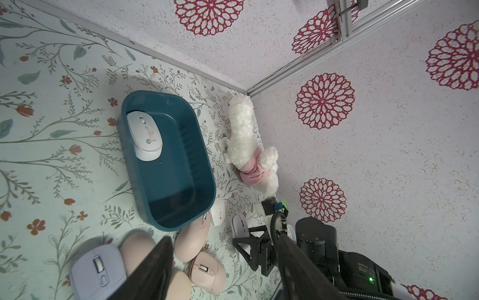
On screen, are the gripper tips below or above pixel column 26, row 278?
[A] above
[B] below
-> A
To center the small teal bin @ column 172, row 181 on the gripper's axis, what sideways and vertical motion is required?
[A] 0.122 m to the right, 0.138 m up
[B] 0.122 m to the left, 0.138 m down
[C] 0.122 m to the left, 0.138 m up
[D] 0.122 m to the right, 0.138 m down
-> B
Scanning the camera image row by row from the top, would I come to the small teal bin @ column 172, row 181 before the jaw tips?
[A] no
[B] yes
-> B
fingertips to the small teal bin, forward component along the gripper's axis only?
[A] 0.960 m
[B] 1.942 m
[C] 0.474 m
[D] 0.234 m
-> D
